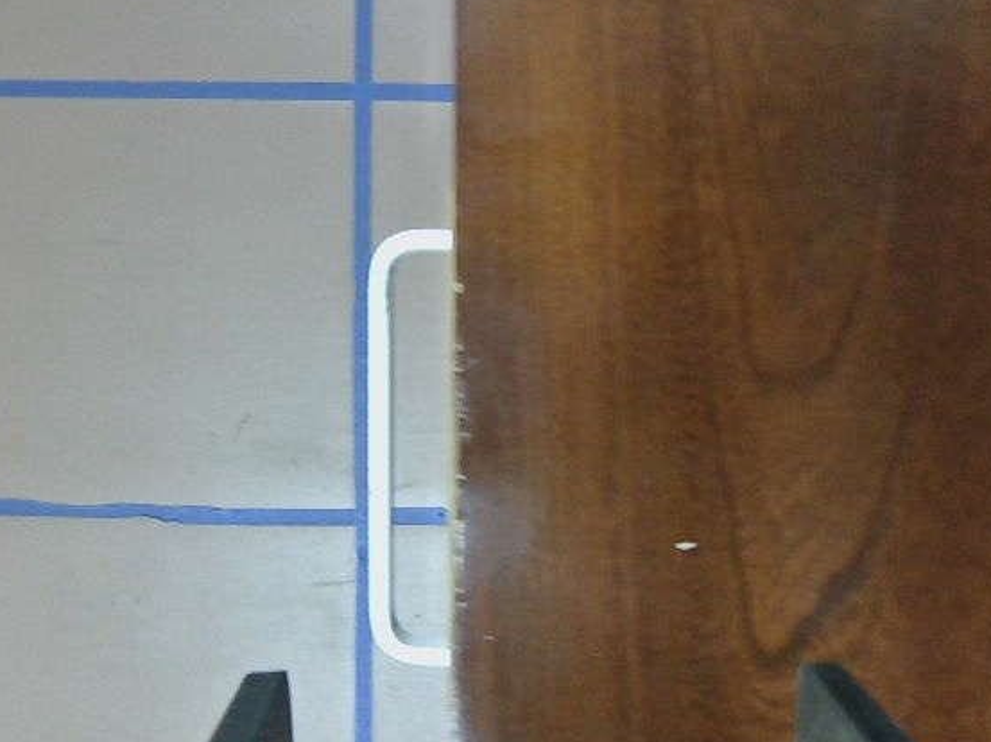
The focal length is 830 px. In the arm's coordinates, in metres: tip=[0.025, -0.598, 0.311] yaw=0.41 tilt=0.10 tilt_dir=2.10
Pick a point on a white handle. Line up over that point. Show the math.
White handle: at (404, 242)
Where the gripper would land: (520, 565)
Gap right in the picture ~ -0.056 m
Gap up in the picture ~ 0.139 m
Picture right, in the arm's axes = (cos(yaw), sin(yaw)) = (cos(0.41), sin(0.41)) = (0.917, 0.399)
Picture up, in the arm's axes = (-sin(yaw), cos(yaw)) = (-0.399, 0.917)
Move = gap right * picture right + gap up * picture up = -0.056 * (0.917, 0.399) + 0.139 * (-0.399, 0.917) = (-0.107, 0.105) m
Target = tip + move = (0.025, -0.598) + (-0.107, 0.105) = (-0.082, -0.493) m
Distance to move = sqrt((-0.107)**2 + 0.105**2) = 0.150 m
Already lined up (within 0.02 m)? 0.150 >= 0.02, so no
